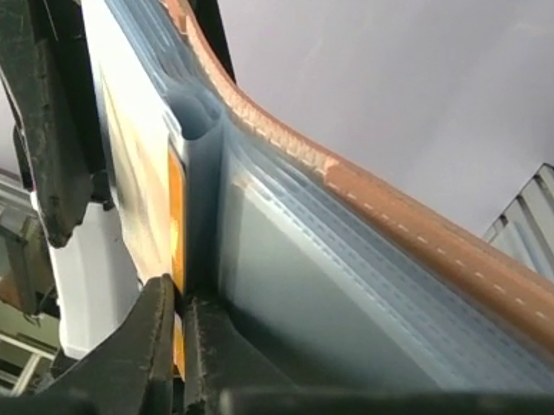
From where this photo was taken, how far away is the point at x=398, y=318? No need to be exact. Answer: approximately 83 mm
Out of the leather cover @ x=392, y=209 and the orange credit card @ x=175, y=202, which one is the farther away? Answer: the orange credit card
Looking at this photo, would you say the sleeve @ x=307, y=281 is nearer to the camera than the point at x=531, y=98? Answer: yes
